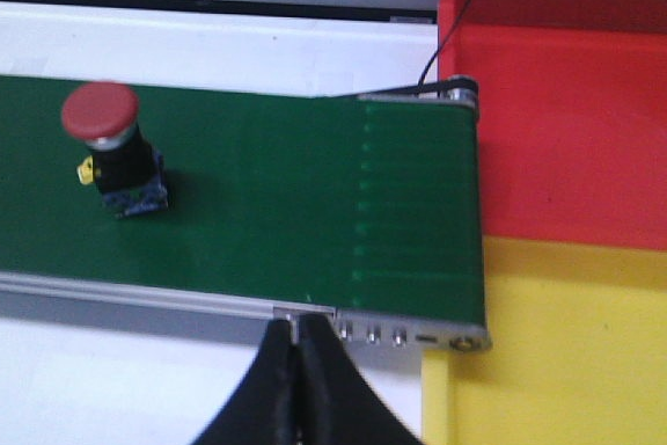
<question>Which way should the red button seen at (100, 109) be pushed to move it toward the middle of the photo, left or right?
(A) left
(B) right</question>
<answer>B</answer>
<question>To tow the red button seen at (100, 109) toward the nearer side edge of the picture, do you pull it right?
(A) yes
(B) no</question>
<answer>B</answer>
